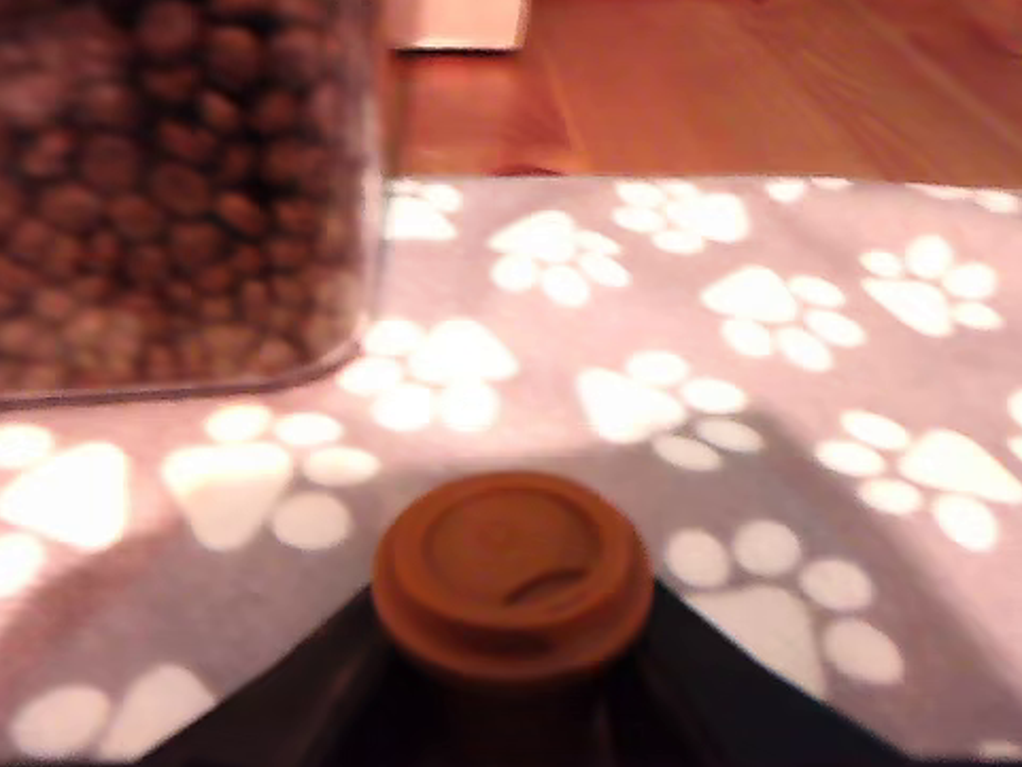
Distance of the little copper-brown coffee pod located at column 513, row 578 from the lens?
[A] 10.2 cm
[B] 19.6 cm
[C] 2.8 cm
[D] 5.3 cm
A

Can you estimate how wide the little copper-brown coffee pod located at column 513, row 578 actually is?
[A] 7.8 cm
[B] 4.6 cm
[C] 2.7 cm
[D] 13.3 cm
C

